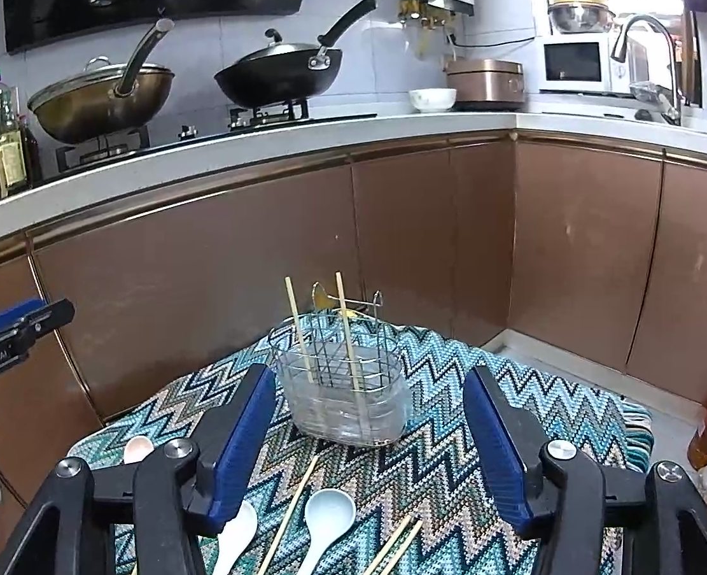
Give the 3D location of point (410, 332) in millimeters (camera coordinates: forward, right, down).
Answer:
(644, 94, 74)

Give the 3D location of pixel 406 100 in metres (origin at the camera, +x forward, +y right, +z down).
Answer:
(1.435, 0.207, -0.746)

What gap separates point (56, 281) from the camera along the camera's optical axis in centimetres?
43.8

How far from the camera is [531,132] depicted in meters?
0.962

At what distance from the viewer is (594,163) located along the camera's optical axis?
2.786ft

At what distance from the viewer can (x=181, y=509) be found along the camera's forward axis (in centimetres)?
6.4

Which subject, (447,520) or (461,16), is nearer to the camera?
(447,520)

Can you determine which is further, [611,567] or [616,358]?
[616,358]

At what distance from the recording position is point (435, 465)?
1.295 ft

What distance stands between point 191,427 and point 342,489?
0.757 feet

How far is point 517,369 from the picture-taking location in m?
0.525

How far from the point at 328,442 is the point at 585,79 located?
151.7 centimetres

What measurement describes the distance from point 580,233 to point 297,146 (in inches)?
31.55

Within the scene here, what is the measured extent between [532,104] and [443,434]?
149.2 cm

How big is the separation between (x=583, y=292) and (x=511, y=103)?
0.806 metres

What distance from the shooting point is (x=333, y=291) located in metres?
0.764

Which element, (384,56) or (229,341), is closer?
(229,341)

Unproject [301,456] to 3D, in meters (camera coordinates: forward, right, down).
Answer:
(0.425, -0.061, 0.197)

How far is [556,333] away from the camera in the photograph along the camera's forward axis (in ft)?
3.700

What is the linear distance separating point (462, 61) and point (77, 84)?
133.5 cm

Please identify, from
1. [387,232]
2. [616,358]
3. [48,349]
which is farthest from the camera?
[616,358]

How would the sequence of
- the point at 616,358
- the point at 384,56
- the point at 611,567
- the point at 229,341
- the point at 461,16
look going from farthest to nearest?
the point at 461,16
the point at 384,56
the point at 616,358
the point at 229,341
the point at 611,567

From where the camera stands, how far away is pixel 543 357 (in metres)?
1.195
